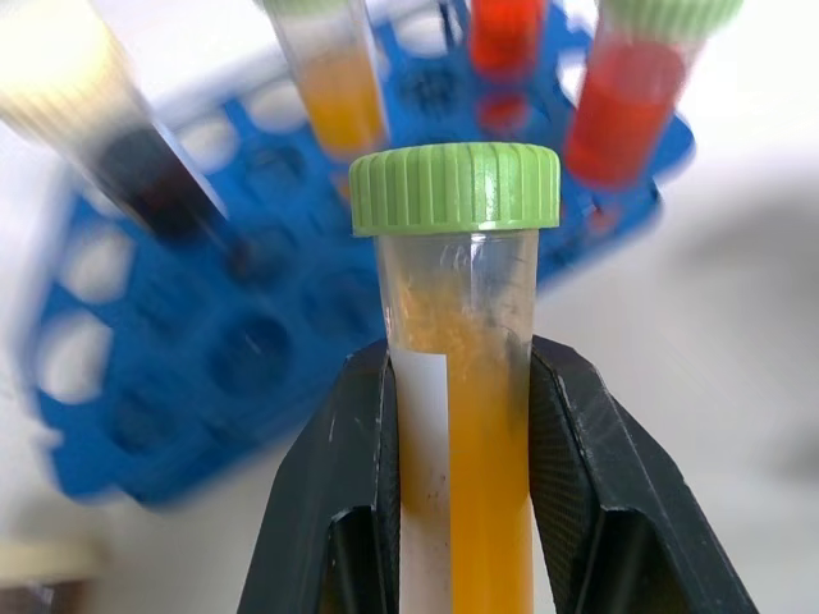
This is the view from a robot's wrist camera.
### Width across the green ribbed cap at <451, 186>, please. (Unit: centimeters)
1.2 cm.

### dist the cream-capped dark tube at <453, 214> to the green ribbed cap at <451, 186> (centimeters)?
0.4 cm.

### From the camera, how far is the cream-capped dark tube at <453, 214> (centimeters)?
7.3 cm.

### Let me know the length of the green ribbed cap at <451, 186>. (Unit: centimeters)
3.3 cm.

